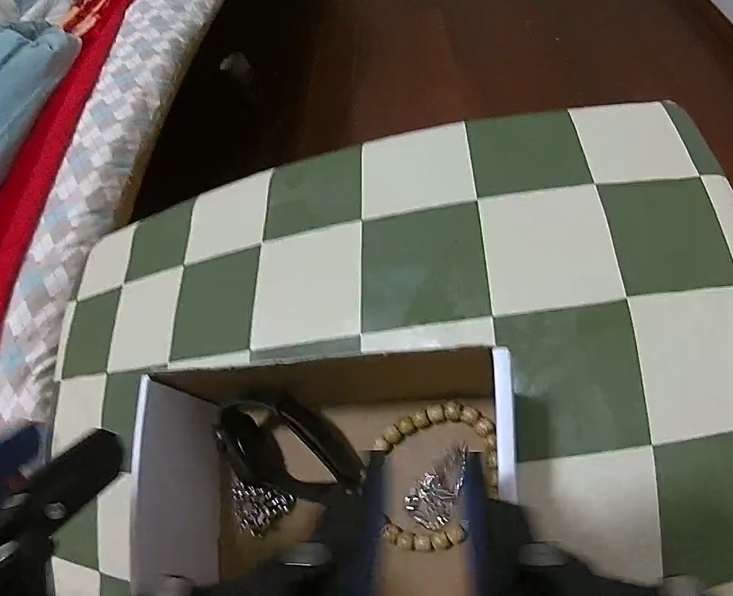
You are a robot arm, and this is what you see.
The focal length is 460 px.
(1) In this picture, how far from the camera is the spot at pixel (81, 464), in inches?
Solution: around 4.6 in
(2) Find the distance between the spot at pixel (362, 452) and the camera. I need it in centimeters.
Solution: around 23.0 cm
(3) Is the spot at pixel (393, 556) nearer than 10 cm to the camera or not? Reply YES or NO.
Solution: NO
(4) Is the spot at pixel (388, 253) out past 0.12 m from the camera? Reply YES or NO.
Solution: YES
